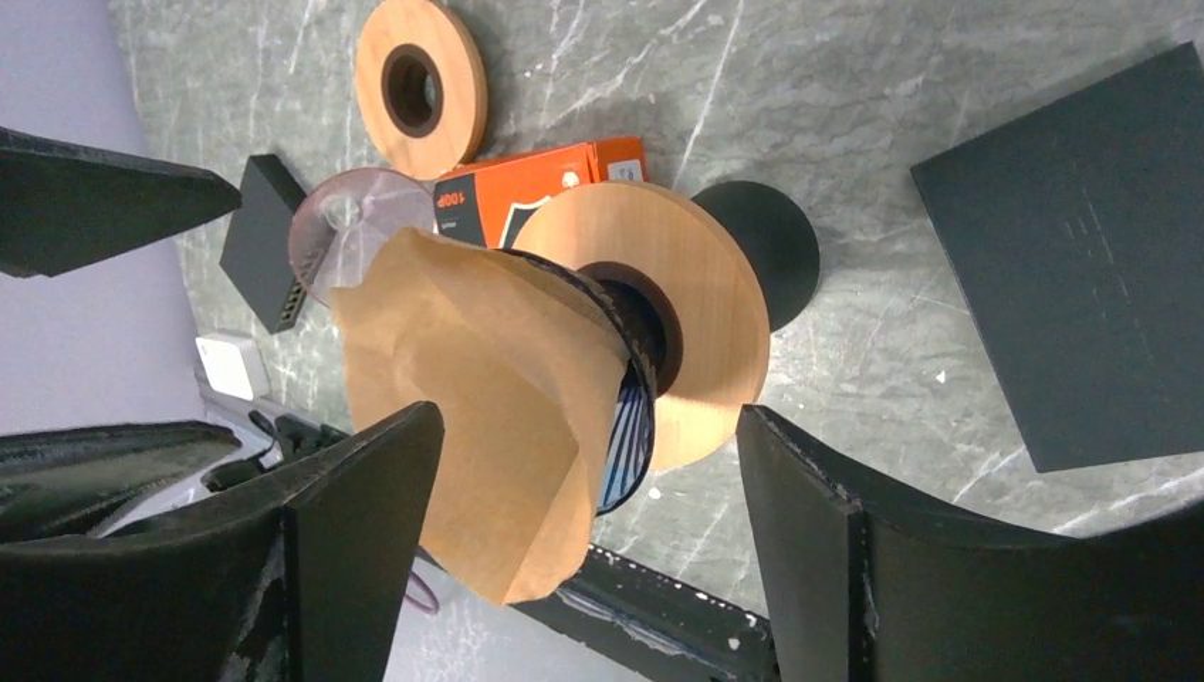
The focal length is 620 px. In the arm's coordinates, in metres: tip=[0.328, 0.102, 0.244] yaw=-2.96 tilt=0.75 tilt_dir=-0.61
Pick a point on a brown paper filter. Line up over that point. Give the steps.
Brown paper filter: at (474, 334)
Where the gripper would land: (736, 316)
Offset right in the picture ≈ -0.033 m
Offset up in the picture ≈ 0.015 m, ignoring height (the point only appears below the landing spot because of the viewpoint)
Picture right, in the arm's axes = (cos(yaw), sin(yaw)) = (cos(-2.96), sin(-2.96)) = (-0.984, -0.181)
Picture up, in the arm's axes = (-sin(yaw), cos(yaw)) = (0.181, -0.984)
Move = offset right × picture right + offset up × picture up = -0.033 × (-0.984, -0.181) + 0.015 × (0.181, -0.984) = (0.035, -0.009) m
New position = tip + move = (0.328, 0.102) + (0.035, -0.009) = (0.363, 0.093) m
Distance to move = √(0.035² + (-0.009)²) = 0.036 m
Lined up before moving (within 0.02 m)? 0.036 ≥ 0.02, so no
